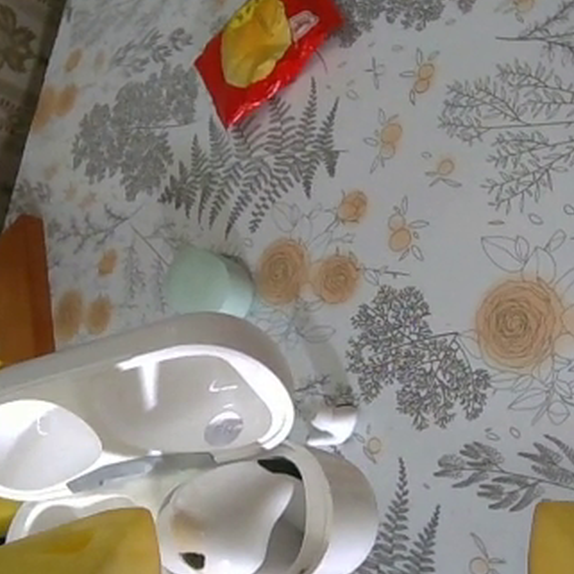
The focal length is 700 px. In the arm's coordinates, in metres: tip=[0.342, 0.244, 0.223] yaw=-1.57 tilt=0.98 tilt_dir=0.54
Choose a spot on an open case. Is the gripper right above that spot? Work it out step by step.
Open case: pixel (135, 408)
Going straight down, the gripper lands at: (344, 539)
Gap right in the picture ≈ -0.023 m
Gap up in the picture ≈ 0.018 m
Picture right, in the arm's axes = (cos(yaw), sin(yaw)) = (cos(-1.57), sin(-1.57)) = (0.001, -1.000)
Picture up, in the arm's axes = (-sin(yaw), cos(yaw)) = (1.000, 0.001)
Move = gap right × picture right + gap up × picture up = -0.023 × (0.001, -1.000) + 0.018 × (1.000, 0.001) = (0.018, 0.023) m
New position = tip + move = (0.342, 0.244) + (0.018, 0.023) = (0.360, 0.267) m
Distance to move = √(0.018² + 0.023²) = 0.029 m
Lined up (within 0.02 m)? 0.029 ≥ 0.02, so no
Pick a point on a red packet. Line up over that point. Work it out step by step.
Red packet: pixel (269, 33)
Going straight down, the gripper lands at: (344, 539)
Gap right in the picture ≈ -0.187 m
Gap up in the picture ≈ 0.291 m
Picture right, in the arm's axes = (cos(yaw), sin(yaw)) = (cos(-1.57), sin(-1.57)) = (0.001, -1.000)
Picture up, in the arm's axes = (-sin(yaw), cos(yaw)) = (1.000, 0.001)
Move = gap right × picture right + gap up × picture up = -0.187 × (0.001, -1.000) + 0.291 × (1.000, 0.001) = (0.291, 0.187) m
New position = tip + move = (0.342, 0.244) + (0.291, 0.187) = (0.633, 0.431) m
Distance to move = √(0.291² + 0.187²) = 0.346 m
Lined up before the move (within 0.02 m)? 0.346 ≥ 0.02, so no
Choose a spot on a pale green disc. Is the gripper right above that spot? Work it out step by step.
Pale green disc: pixel (206, 279)
Going straight down, the gripper lands at: (344, 539)
Gap right in the picture ≈ -0.228 m
Gap up in the picture ≈ 0.138 m
Picture right, in the arm's axes = (cos(yaw), sin(yaw)) = (cos(-1.57), sin(-1.57)) = (0.001, -1.000)
Picture up, in the arm's axes = (-sin(yaw), cos(yaw)) = (1.000, 0.001)
Move = gap right × picture right + gap up × picture up = -0.228 × (0.001, -1.000) + 0.138 × (1.000, 0.001) = (0.138, 0.228) m
New position = tip + move = (0.342, 0.244) + (0.138, 0.228) = (0.480, 0.472) m
Distance to move = √(0.138² + 0.228²) = 0.267 m
Lined up (within 0.02 m)? 0.267 ≥ 0.02, so no
